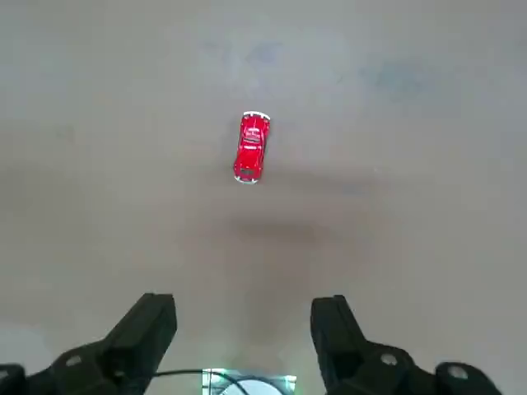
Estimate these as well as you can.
**Question:** will need to grip the red toy car at (255, 125), how wide is it
I need it in cm.
**Answer:** 4.1

**Question:** What is the real-world size of the red toy car at (255, 125) at its longest, in cm?
**Answer:** 11.5

**Question:** camera to the red toy car at (255, 125) distance pls
I need it in cm.
**Answer:** 48.6

